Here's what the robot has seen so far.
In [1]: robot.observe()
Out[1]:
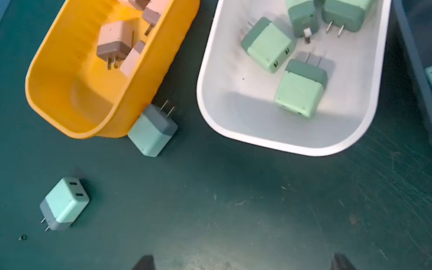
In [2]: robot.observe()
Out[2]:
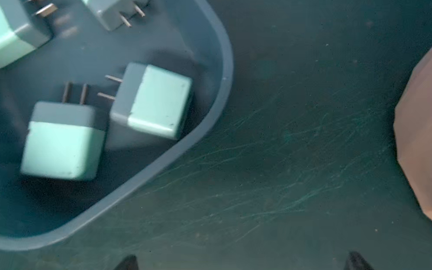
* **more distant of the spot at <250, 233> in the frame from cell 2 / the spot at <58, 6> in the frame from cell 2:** The spot at <58, 6> in the frame from cell 2.
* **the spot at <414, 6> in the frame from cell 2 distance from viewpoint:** 24.0 cm.
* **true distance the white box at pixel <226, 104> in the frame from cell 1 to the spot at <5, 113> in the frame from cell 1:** 38.8 cm.
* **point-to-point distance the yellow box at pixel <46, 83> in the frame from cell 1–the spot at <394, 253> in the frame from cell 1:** 44.9 cm.
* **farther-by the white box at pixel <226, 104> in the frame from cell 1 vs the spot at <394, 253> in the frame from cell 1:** 6.6 cm.
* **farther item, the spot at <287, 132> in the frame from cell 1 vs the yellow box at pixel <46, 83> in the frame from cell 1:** The yellow box at pixel <46, 83> in the frame from cell 1.
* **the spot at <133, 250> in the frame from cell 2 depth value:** 21.1 cm.
